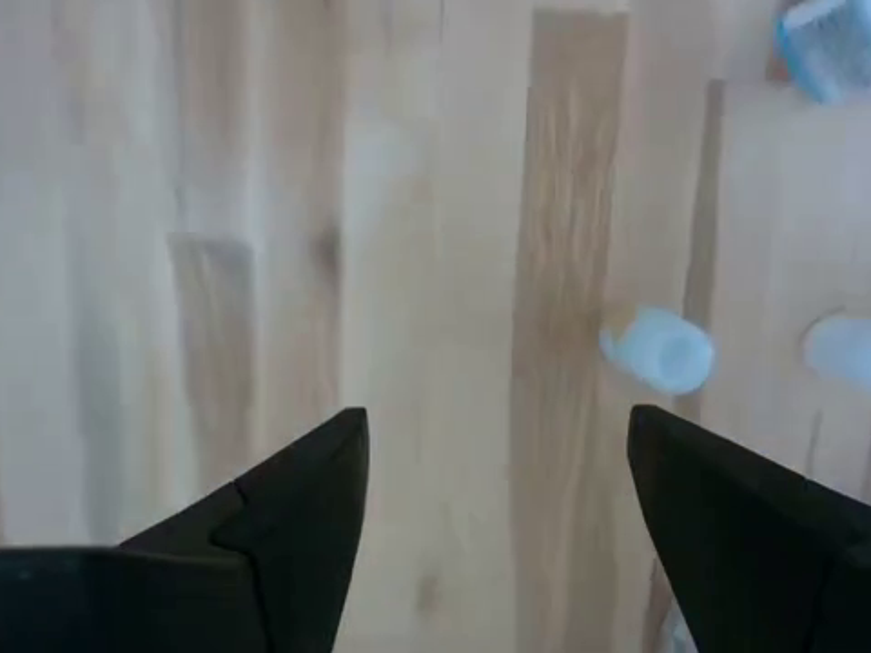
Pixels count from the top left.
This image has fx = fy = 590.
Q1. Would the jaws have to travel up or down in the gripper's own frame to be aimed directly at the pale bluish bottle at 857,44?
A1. up

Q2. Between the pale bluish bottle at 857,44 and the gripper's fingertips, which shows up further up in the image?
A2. the pale bluish bottle at 857,44

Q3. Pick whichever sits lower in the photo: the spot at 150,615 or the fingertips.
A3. the spot at 150,615

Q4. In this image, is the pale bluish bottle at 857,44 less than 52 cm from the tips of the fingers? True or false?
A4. true

